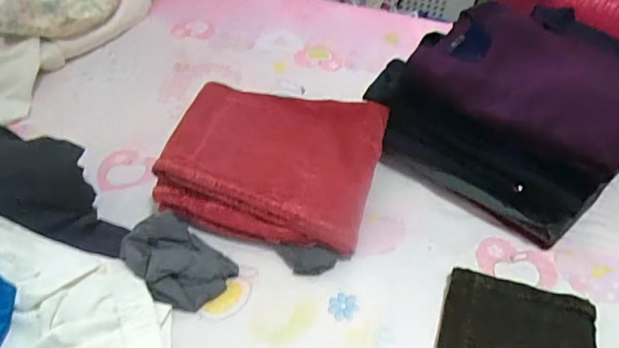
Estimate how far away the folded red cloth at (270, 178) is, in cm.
68.9
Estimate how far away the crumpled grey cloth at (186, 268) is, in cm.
61.7
